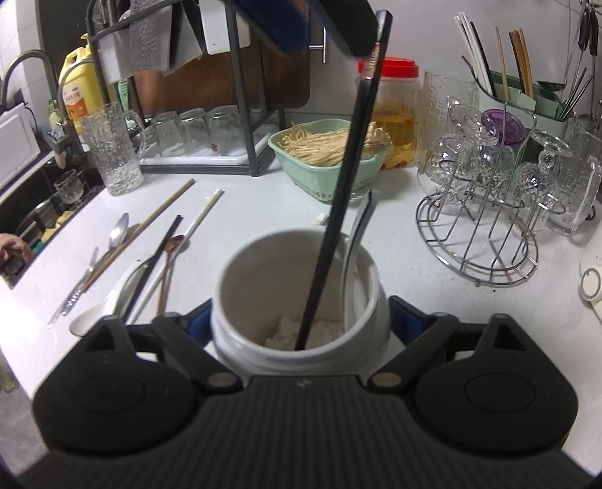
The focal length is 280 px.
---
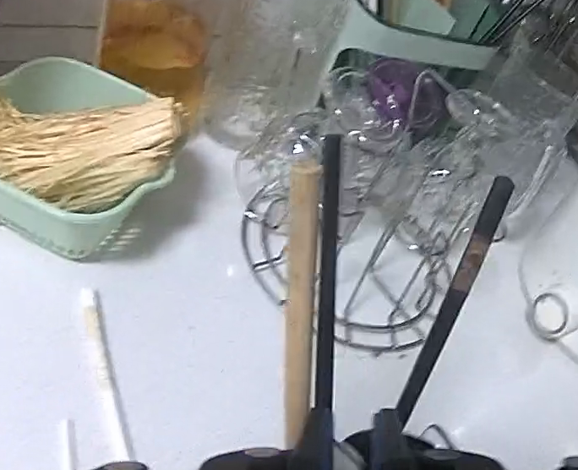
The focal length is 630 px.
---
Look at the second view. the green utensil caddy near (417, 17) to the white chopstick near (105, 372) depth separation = 0.162 meters
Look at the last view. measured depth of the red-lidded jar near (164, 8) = 0.424 meters
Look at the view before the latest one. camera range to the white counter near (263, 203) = 0.363 meters
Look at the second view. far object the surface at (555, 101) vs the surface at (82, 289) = the surface at (555, 101)
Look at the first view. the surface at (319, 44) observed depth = 0.361 meters
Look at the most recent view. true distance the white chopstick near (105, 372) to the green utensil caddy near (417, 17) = 0.375 meters
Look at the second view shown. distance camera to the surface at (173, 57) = 0.450 meters
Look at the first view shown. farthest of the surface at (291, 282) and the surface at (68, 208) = the surface at (68, 208)
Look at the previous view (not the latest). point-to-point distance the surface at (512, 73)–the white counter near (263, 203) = 0.471 meters
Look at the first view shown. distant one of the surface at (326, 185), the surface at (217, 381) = the surface at (326, 185)
